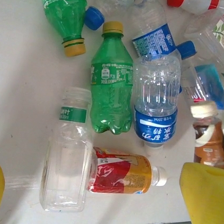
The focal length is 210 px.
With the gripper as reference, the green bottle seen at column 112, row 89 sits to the right.
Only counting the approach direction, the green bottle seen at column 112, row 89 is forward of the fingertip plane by 19.0 centimeters.
